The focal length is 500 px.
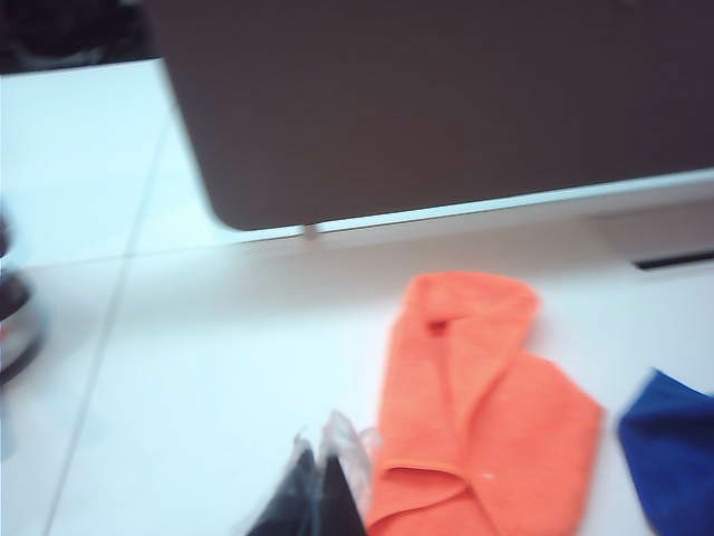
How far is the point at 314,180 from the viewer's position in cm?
51.8

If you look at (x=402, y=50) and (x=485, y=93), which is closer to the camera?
(x=402, y=50)

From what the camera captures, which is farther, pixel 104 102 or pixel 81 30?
pixel 81 30

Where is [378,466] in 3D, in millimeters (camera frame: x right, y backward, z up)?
(8, -341, -132)

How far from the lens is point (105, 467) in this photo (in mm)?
365

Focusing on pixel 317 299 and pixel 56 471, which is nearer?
pixel 56 471

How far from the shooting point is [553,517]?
12.23 inches

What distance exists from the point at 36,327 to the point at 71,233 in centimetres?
17.0

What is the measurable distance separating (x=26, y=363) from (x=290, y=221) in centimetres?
27.4

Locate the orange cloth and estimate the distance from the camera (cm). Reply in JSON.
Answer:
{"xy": [481, 412], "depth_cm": 36.9}

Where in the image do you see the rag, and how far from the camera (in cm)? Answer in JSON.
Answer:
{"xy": [668, 447], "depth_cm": 35.5}

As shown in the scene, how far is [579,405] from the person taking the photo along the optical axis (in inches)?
14.18

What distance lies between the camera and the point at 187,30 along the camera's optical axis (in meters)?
0.407

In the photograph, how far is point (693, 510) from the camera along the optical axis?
1.001 ft

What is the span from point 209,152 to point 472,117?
25.8 centimetres

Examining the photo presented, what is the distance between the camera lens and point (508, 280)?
45.5 centimetres

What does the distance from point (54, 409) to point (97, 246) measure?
0.736ft

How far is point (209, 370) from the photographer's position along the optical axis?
0.430m

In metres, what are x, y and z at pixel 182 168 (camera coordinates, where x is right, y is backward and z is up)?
(-0.257, -0.710, 0.142)

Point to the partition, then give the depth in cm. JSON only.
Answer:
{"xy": [446, 101], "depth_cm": 48.8}
